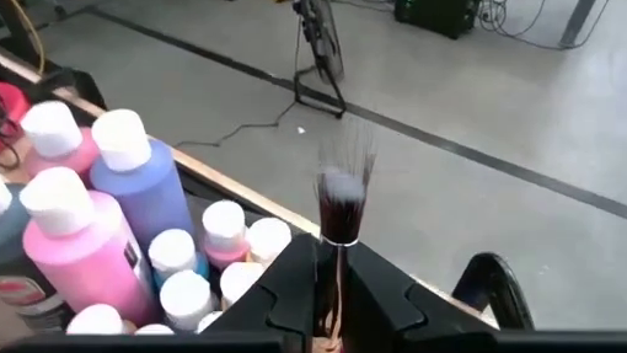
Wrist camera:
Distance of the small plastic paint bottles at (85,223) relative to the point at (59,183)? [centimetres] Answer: 2.4 cm
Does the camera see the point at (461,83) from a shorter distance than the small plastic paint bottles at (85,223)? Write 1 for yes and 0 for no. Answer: 0
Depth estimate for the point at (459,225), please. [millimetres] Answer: 1477 mm
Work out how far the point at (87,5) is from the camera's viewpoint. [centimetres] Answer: 285.3 cm
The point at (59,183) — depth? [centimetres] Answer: 18.5 cm
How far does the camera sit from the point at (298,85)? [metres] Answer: 2.069 m
